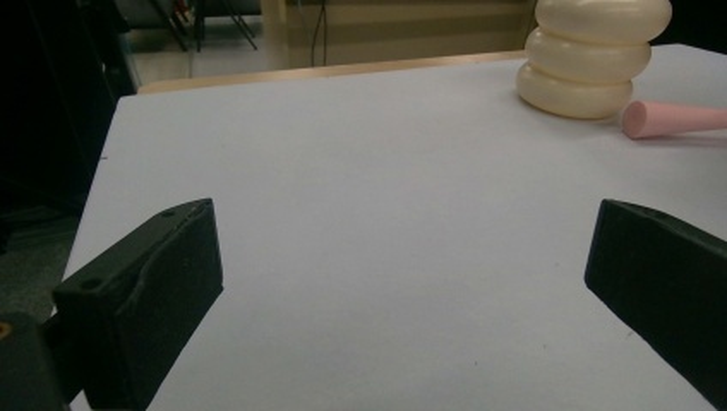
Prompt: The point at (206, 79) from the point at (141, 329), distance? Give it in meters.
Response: ~0.446 meters

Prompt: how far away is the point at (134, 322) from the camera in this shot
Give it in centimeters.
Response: Maybe 6.1 centimeters.

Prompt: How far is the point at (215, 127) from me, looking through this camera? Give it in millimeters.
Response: Its depth is about 303 millimeters.

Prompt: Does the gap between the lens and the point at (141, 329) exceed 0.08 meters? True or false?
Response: false

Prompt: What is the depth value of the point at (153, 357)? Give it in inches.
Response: Somewhere near 2.6 inches.

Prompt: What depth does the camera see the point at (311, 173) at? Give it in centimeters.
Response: Maybe 25.2 centimeters.

